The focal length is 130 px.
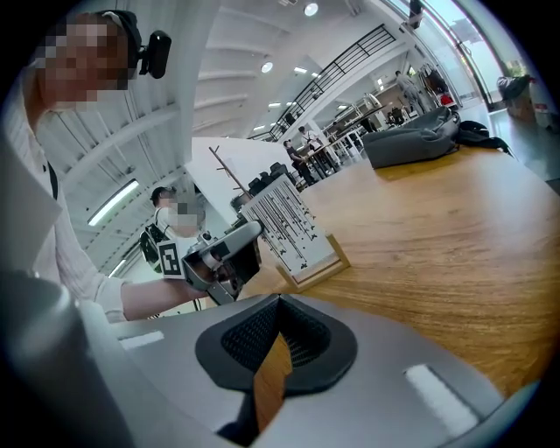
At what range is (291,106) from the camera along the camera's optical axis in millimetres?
4950

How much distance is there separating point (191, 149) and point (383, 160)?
3.137 m

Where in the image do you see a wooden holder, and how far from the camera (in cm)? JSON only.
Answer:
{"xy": [321, 275], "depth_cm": 19.6}

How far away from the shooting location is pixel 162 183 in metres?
2.481

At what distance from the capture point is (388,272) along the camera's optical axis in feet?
0.440

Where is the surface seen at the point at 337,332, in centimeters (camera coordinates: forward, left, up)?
(5.6, -3.0, -5.6)

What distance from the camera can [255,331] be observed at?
0.238 ft

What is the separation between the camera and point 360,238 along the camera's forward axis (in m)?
0.222

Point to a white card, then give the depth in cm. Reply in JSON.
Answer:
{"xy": [278, 215], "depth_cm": 19.1}

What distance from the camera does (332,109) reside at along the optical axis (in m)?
4.631

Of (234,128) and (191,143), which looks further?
(234,128)

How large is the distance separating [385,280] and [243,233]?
0.653ft

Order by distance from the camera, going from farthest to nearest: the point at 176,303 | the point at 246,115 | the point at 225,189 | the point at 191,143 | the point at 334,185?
1. the point at 246,115
2. the point at 225,189
3. the point at 191,143
4. the point at 334,185
5. the point at 176,303

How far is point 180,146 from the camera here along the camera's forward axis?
1.945 metres

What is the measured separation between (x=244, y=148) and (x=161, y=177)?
2.387 m

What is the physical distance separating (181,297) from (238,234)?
17.4 cm

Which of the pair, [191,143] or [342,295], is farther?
[191,143]

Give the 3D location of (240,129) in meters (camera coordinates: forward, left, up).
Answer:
(5.316, 1.911, 4.522)

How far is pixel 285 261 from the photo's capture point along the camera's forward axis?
203 mm
